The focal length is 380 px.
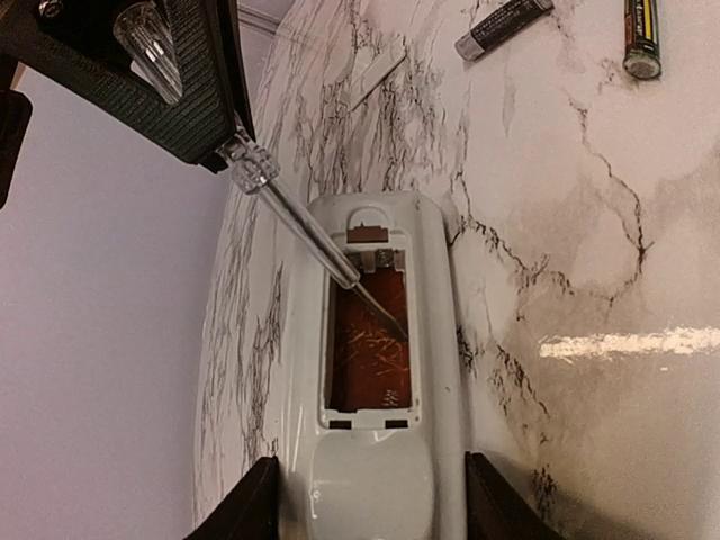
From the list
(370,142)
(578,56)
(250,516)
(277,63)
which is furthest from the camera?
(277,63)

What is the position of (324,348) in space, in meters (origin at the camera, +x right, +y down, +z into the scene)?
(-0.011, 0.018, 0.096)

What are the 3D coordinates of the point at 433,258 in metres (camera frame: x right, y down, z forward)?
(0.019, -0.006, 0.110)

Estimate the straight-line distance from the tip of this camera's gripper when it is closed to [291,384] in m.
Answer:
0.03

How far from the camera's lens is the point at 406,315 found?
4.06 inches

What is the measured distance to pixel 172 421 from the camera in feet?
1.65

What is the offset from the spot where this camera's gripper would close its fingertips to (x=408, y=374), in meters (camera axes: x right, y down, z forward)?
(0.010, -0.029, 0.001)

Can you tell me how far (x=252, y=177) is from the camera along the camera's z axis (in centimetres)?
9.0

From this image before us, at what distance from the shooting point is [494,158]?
0.12 metres

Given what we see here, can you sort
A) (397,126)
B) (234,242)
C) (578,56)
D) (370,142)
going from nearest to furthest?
1. (578,56)
2. (397,126)
3. (370,142)
4. (234,242)

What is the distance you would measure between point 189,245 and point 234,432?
1.177ft

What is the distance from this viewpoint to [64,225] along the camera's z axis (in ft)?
1.48

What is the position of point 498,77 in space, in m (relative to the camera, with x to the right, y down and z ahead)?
(0.047, -0.072, 0.117)

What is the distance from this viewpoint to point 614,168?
78 mm

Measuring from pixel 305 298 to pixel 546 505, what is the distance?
0.09 meters

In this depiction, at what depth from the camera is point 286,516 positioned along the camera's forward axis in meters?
0.08

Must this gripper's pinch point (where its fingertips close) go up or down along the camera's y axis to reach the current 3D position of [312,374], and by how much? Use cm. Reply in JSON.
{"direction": "up", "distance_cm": 2.9}

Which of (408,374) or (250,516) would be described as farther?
(408,374)

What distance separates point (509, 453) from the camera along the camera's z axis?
3.50 inches

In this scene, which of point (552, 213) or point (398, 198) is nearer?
point (552, 213)

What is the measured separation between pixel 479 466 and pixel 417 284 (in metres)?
0.05

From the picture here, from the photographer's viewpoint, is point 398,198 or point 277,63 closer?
point 398,198

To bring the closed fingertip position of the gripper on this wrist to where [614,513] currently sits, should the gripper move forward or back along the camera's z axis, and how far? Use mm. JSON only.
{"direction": "back", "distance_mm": 33}

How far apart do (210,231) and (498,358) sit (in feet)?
1.88

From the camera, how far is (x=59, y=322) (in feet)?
1.41

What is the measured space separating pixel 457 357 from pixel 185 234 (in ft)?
1.86

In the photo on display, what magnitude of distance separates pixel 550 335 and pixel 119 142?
0.66 m
